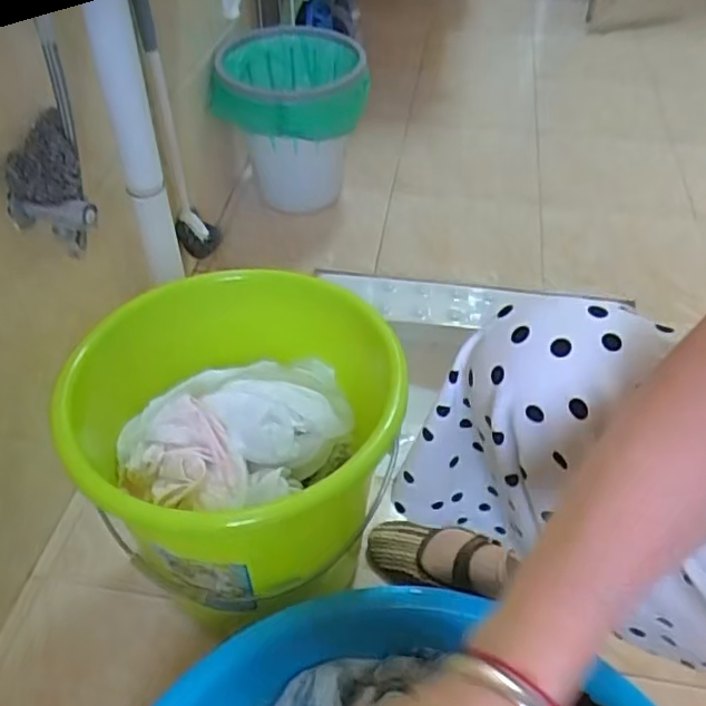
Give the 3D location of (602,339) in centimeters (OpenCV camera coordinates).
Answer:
(14.4, -0.8, 38.8)

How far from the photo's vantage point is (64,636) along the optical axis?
751 mm

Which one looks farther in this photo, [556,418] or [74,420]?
[74,420]

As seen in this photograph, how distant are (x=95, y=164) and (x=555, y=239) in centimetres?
88.2

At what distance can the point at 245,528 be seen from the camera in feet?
1.742

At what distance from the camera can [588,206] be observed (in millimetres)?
1294

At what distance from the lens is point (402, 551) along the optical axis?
790mm

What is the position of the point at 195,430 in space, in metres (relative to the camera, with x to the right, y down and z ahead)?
(-0.151, 0.074, 0.647)

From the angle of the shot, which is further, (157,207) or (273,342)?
(157,207)

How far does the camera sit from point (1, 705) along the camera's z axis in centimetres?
70.0

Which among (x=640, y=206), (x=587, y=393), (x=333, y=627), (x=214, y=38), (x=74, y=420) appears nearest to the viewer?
(x=587, y=393)

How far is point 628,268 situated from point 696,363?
1.127m

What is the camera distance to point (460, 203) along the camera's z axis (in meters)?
1.301

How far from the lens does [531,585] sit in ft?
0.972

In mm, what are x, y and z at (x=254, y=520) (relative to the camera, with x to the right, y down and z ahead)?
(-77, 130, 524)

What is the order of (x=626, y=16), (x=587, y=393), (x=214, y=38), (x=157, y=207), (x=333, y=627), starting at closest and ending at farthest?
1. (x=587, y=393)
2. (x=333, y=627)
3. (x=157, y=207)
4. (x=214, y=38)
5. (x=626, y=16)

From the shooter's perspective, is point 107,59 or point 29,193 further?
point 107,59

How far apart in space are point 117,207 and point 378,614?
0.597 metres

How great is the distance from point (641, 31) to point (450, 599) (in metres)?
1.801

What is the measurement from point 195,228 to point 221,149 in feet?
0.916

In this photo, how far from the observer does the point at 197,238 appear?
1.105m

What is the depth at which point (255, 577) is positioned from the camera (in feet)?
2.010

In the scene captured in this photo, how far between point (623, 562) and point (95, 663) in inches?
25.69
